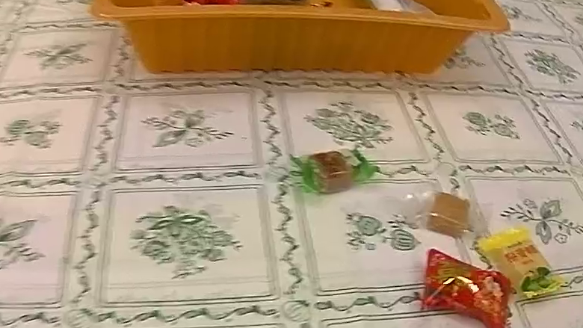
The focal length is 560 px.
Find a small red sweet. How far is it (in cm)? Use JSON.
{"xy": [457, 287], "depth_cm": 25.9}
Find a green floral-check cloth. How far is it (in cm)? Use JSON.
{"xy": [9, 206], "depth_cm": 25.5}
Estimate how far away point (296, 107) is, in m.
0.350
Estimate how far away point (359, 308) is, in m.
0.259
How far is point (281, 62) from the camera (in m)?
0.366
